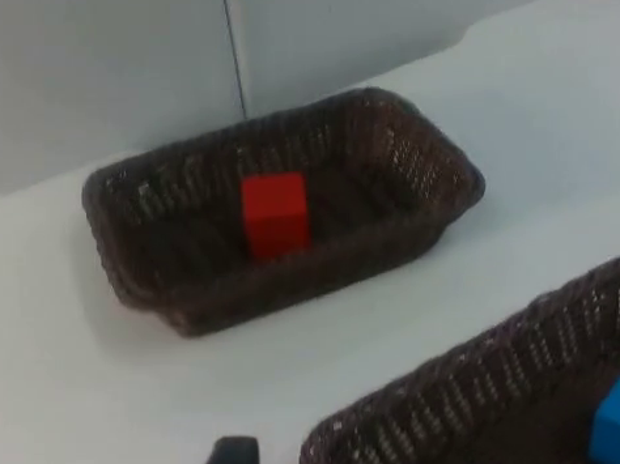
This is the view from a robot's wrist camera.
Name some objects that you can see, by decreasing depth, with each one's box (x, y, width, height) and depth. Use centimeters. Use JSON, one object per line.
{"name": "dark brown woven basket", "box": [84, 89, 400, 246], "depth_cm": 70.8}
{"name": "red block", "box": [242, 173, 68, 87], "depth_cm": 61.5}

